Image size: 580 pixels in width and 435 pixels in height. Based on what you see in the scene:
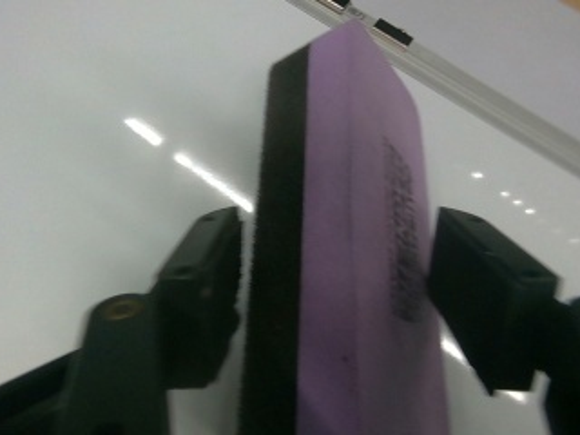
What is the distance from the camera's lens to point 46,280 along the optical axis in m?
0.117

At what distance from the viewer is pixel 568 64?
20.4 cm

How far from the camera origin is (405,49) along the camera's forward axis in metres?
0.173

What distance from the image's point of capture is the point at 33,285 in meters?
0.116

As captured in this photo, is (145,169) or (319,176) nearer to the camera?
(319,176)

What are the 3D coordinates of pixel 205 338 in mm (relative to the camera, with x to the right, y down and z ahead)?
(-15, 22, 71)

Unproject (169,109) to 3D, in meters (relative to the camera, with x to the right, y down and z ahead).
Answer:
(-0.044, -0.040, 0.146)

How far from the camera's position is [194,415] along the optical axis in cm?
10.7

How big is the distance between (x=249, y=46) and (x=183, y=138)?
5.2 centimetres

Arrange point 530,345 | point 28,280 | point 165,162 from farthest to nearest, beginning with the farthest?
point 165,162
point 28,280
point 530,345

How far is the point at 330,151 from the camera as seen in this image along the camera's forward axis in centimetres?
8.4

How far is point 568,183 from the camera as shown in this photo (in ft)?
0.521

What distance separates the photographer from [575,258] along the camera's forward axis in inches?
5.74

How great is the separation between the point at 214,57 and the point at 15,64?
72mm

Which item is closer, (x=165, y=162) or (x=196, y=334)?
(x=196, y=334)

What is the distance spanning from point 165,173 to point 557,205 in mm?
150

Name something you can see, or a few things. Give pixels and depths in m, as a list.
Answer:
- eraser (348, 225): 0.074 m

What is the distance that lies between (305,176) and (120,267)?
7.3 cm
